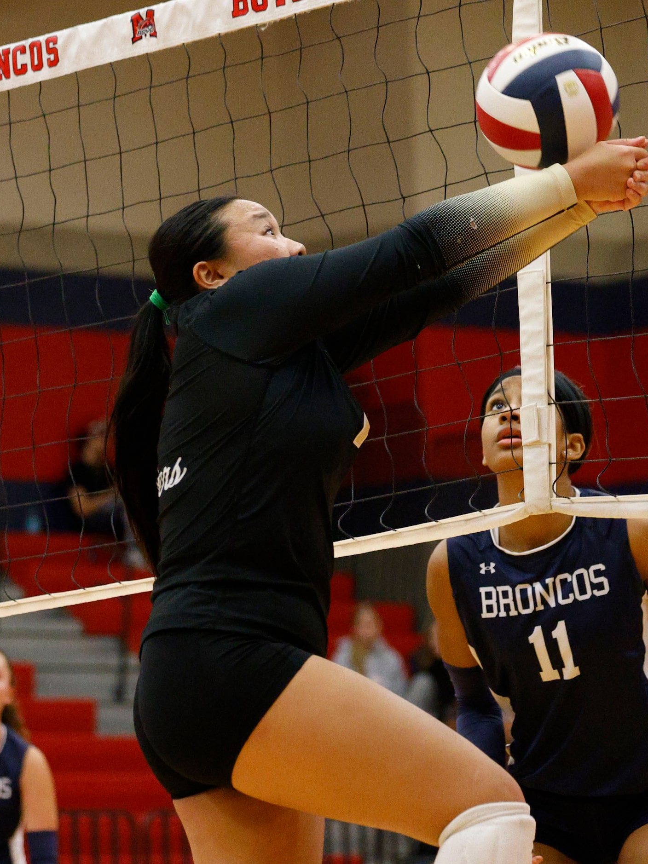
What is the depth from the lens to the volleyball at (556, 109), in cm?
606.6
